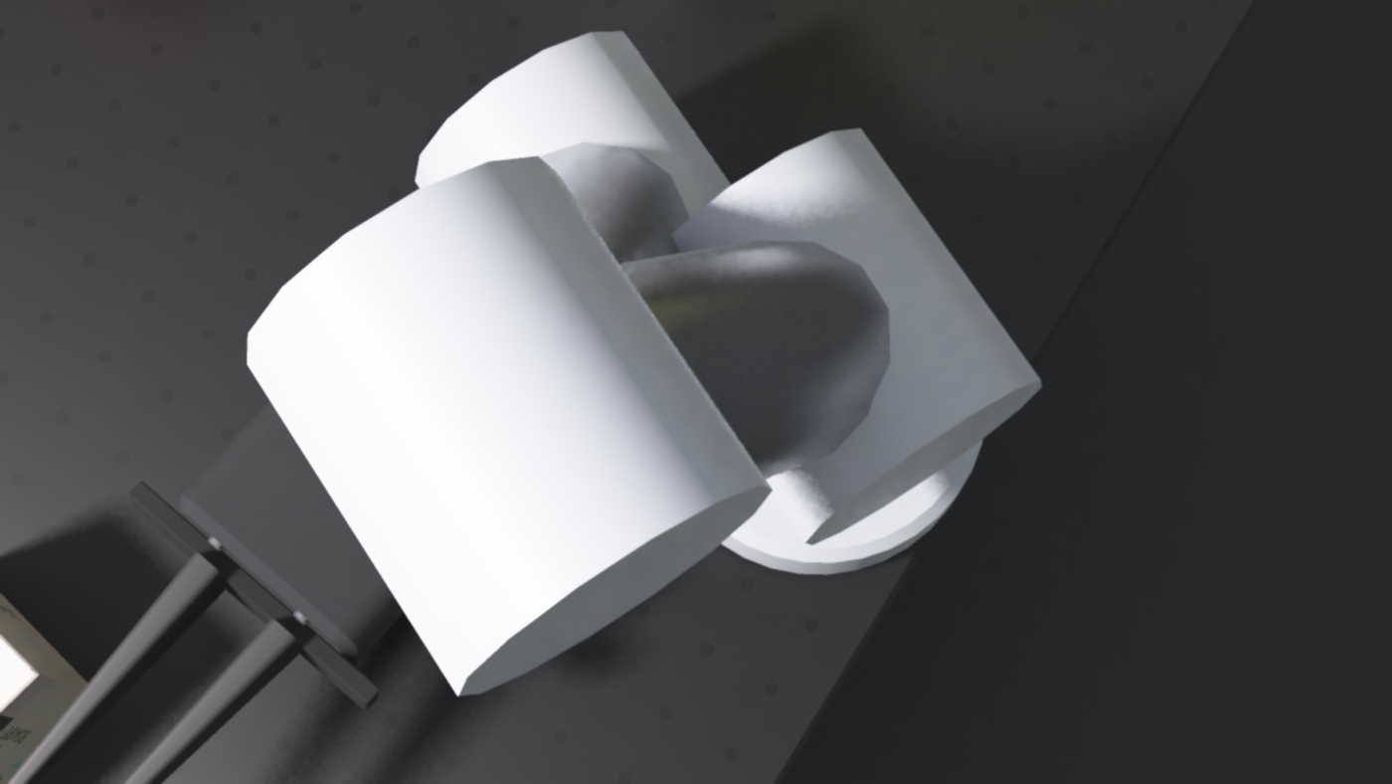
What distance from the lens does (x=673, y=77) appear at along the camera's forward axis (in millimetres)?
803

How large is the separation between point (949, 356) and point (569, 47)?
6.55 inches

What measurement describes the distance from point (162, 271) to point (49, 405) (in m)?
0.06

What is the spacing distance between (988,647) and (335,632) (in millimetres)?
892

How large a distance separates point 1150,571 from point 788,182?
3.042ft

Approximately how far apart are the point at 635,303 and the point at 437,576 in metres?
0.08

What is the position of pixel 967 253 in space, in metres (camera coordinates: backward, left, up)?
(-0.789, -0.097, 0.050)

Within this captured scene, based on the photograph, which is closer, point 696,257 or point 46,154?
point 696,257

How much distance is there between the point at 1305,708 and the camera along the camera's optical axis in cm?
147.8

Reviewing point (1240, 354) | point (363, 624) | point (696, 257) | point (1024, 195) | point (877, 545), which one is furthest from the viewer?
point (1240, 354)

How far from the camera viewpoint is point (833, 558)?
2.398 ft

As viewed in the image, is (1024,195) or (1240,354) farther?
(1240,354)

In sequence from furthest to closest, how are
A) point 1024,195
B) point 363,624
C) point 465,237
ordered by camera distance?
point 1024,195 → point 363,624 → point 465,237

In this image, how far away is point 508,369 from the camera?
476 millimetres

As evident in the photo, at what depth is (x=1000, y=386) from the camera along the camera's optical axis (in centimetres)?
62.8

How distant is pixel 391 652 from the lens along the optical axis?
755 mm

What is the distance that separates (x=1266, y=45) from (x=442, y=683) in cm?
103.0

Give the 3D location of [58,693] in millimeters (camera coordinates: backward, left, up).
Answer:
(-710, 206, -97)

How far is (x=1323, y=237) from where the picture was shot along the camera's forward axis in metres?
1.55

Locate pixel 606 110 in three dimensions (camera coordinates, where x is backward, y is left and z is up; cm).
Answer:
(-69.2, 2.8, 8.8)

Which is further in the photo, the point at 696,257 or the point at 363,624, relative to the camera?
the point at 363,624

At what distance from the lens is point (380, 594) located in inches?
25.89

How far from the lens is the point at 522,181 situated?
0.50 metres
